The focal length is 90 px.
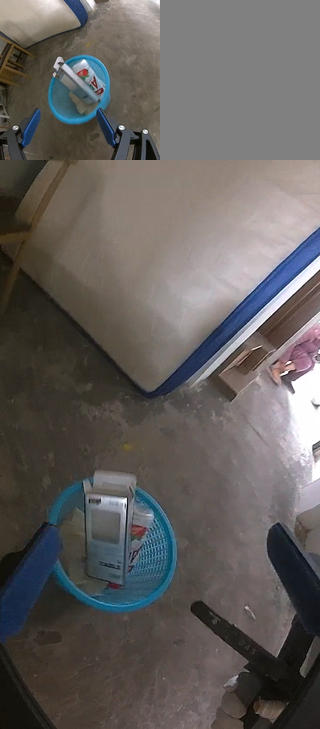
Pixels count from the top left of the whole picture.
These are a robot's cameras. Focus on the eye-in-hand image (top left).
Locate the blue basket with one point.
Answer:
[60,107]

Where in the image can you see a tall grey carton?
(75, 83)

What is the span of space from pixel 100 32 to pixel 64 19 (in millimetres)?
415

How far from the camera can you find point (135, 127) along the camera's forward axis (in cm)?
32.8

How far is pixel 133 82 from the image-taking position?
0.42 m

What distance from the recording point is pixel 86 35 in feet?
2.36

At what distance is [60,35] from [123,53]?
76.6cm

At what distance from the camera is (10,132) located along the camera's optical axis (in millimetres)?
51

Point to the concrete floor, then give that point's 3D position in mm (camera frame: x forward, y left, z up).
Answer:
[139,64], at (427, -342, 96)

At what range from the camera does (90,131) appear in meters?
0.43

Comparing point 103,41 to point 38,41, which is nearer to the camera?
point 103,41

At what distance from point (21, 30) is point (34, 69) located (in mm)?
694

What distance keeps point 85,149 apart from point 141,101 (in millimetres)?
390

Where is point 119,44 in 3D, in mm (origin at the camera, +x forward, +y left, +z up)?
(534, -272, 241)

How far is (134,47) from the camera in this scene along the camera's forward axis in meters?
0.48

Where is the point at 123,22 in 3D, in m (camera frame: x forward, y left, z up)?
(0.583, -0.385, 0.492)

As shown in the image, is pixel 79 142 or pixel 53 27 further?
pixel 53 27

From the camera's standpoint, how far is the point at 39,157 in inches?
18.92

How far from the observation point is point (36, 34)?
1.06 meters

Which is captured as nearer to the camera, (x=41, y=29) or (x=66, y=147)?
(x=66, y=147)
